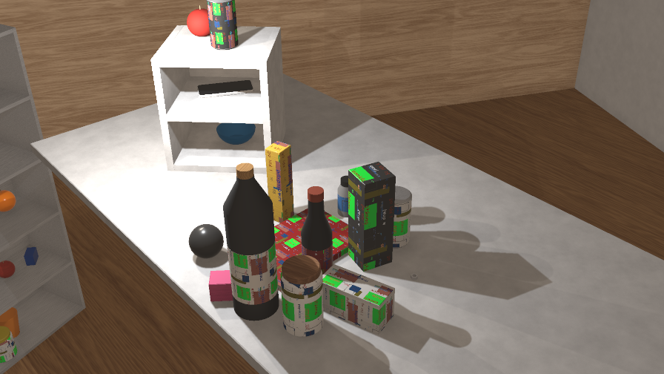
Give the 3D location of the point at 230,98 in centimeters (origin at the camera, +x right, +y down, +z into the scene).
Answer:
(-25.9, -22.5, 182.6)

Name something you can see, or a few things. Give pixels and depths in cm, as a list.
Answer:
- box [358, 298]: 130.8 cm
- bottle [251, 247]: 126.8 cm
- bowl [236, 132]: 195.5 cm

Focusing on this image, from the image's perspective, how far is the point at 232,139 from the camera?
187.4 cm

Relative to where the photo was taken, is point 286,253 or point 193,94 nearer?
point 286,253

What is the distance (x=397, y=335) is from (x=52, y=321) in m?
1.853

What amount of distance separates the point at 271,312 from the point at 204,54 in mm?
671

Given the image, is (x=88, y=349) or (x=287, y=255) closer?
(x=287, y=255)

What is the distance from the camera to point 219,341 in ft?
8.681

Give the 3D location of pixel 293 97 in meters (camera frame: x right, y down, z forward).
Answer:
(-0.117, -0.274, 2.203)

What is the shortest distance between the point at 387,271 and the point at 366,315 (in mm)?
180

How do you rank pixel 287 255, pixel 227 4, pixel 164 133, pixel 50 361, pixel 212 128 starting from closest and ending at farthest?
pixel 287 255
pixel 227 4
pixel 164 133
pixel 212 128
pixel 50 361

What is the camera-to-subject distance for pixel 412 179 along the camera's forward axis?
1789 millimetres

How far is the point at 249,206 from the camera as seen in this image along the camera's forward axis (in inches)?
48.63

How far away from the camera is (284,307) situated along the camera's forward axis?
1298 mm

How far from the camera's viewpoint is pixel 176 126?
1.841 m

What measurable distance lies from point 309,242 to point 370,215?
14.5 cm

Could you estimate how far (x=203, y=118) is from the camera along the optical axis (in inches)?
68.80

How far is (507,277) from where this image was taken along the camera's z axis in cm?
146.0
